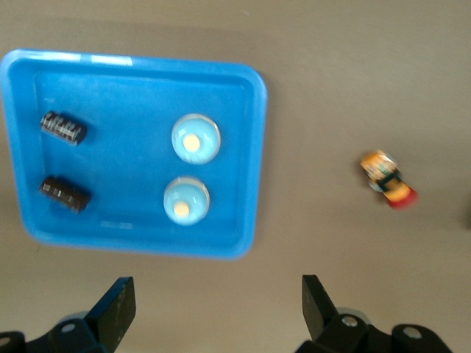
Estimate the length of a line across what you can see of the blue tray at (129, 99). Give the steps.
Real size ~ 32.8 cm
Opposite edges: (11, 145), (259, 163)
Size in pixels = sqrt((259 - 11)**2 + (163 - 145)**2) = 249 px
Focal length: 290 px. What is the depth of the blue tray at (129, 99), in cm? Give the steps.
Distance = focal length * real size / size in pixels = 290 * 32.8 / 249 = 38.2 cm
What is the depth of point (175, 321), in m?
0.49
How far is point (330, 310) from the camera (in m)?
0.11
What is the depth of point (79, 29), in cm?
36.2
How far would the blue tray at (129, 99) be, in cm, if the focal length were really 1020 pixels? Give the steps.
Distance = focal length * real size / size in pixels = 1020 * 32.8 / 249 = 134.4 cm
